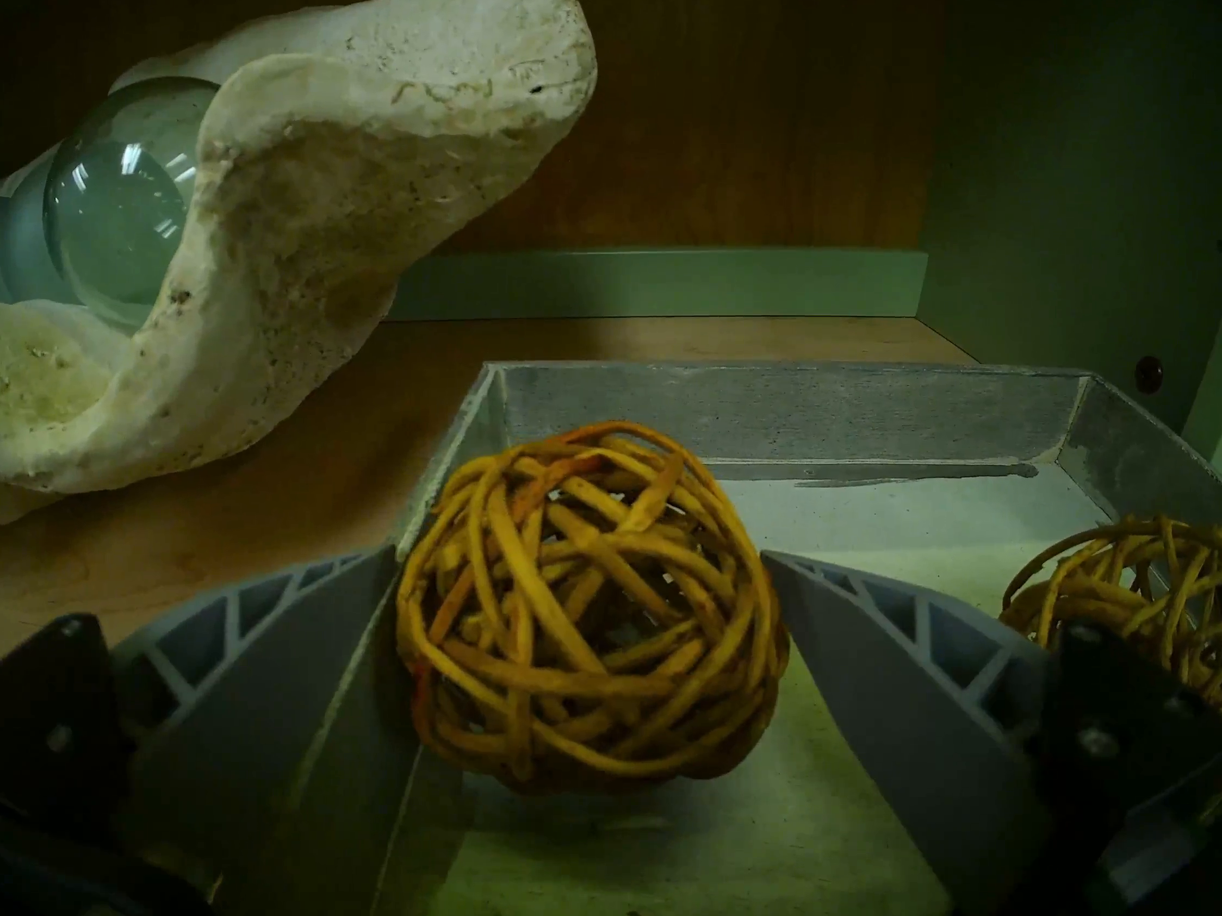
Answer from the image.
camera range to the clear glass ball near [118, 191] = 15 centimetres
